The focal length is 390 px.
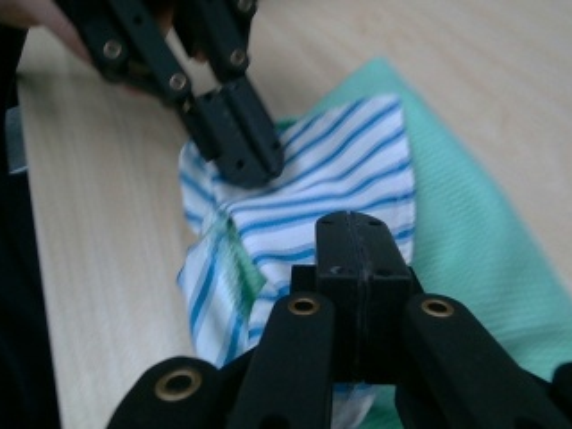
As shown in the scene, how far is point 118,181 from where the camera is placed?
8.68 inches

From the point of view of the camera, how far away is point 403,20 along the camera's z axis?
11.02 inches

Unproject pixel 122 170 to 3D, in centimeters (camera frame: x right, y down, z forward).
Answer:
(-9.2, -2.5, 22.5)

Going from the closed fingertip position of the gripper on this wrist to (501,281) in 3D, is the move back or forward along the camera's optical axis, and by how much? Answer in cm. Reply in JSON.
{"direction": "forward", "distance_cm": 3.5}

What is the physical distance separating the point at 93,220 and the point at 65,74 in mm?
154

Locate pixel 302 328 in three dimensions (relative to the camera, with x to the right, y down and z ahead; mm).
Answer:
(3, 18, 63)

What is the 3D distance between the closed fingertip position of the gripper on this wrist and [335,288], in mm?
41

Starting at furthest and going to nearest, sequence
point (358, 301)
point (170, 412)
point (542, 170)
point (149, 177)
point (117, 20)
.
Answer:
point (149, 177), point (542, 170), point (117, 20), point (358, 301), point (170, 412)

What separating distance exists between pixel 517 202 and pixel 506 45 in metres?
0.133

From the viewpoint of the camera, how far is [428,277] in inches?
6.01

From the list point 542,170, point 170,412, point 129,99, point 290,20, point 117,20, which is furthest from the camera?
point 290,20

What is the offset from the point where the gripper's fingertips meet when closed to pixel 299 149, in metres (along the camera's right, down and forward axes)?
(-0.009, -0.038, 0.076)

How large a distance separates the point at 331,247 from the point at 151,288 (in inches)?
4.76

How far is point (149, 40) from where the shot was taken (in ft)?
0.482

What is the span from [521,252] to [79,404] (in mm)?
184

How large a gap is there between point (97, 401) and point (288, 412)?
136 millimetres

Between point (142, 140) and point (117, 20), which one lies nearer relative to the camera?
point (117, 20)

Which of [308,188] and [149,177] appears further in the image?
[149,177]

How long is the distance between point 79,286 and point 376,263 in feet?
0.517

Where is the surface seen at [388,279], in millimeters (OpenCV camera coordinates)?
(19, 12, 71)

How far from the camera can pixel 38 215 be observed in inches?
8.40

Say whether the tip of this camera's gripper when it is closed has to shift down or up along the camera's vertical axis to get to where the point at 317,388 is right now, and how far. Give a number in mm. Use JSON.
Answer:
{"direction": "down", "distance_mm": 16}

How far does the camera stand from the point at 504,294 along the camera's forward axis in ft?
0.476

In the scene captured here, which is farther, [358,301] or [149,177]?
[149,177]

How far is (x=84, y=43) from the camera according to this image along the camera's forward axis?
153mm

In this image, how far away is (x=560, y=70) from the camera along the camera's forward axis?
227mm

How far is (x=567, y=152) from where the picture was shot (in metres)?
0.190
